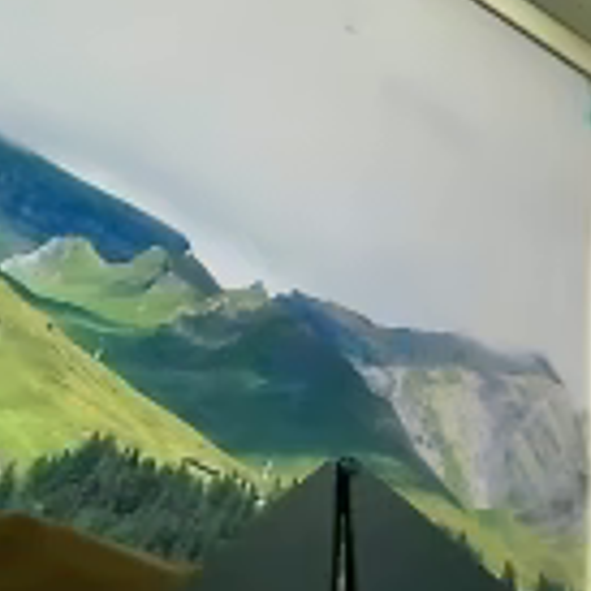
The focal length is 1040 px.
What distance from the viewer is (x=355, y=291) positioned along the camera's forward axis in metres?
0.601

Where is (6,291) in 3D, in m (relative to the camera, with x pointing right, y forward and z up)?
(-0.135, 0.485, 0.002)

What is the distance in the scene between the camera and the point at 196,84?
0.614m

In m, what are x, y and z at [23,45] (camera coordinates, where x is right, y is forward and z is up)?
(-0.146, 0.562, 0.135)

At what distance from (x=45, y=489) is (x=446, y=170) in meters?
0.365

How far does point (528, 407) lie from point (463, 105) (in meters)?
0.234

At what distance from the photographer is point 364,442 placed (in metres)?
0.550

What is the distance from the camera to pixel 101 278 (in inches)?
20.33

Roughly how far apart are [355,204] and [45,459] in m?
0.265

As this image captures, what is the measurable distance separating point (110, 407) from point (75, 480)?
0.135 feet

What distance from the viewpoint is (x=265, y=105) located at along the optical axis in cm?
63.5

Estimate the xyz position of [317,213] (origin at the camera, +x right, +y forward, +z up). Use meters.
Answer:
(0.013, 0.614, 0.048)

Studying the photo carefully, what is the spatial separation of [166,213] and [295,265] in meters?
0.080

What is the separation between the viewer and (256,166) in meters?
0.608

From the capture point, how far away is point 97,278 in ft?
1.691

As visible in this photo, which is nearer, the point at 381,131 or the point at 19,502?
the point at 19,502

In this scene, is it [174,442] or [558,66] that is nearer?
[174,442]

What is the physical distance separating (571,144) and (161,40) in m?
0.336

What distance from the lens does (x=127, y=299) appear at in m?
0.518

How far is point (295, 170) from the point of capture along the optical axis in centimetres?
62.2

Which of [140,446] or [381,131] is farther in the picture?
[381,131]
